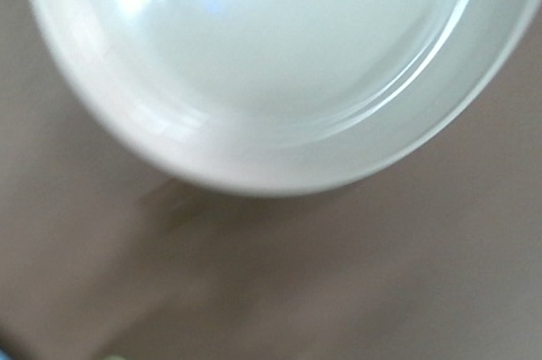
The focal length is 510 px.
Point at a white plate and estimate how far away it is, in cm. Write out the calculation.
Location: (266, 59)
Edges: (57, 61), (503, 61)
Size in pixels = 503 − 57 = 446 px
Physical size ≈ 18.2 cm
Distance from the camera = focal length × physical size / size in pixels = 510 × 18.2 / 446 = 20.8 cm
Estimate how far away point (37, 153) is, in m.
0.244
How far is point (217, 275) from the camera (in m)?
0.272
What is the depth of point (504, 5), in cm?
20.3
